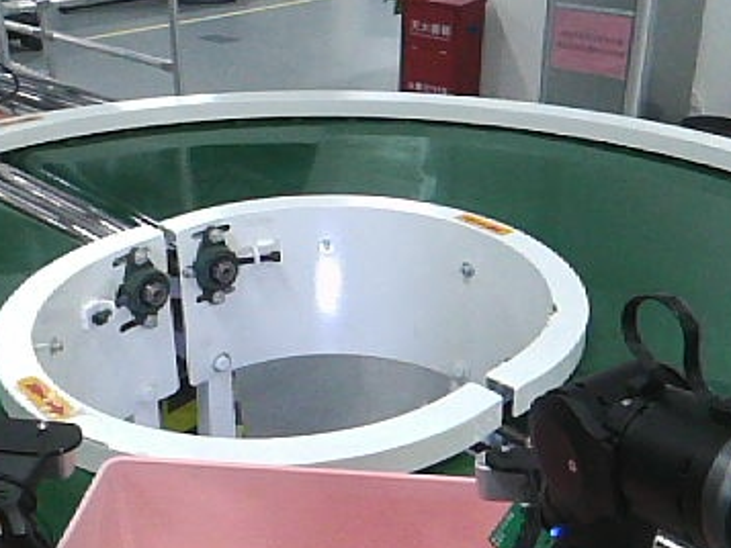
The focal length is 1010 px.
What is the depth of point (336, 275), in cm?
138.9
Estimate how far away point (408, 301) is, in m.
1.381
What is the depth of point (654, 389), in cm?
41.1
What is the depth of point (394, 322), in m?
1.402
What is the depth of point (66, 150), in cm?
171.7
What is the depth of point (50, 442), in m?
0.547
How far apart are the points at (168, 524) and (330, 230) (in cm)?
68.9
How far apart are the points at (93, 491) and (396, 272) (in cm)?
74.2
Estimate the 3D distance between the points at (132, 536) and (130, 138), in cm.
113.7
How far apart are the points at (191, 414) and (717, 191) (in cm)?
104.0
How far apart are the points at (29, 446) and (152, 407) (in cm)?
77.6
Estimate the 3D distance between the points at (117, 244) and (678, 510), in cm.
95.9
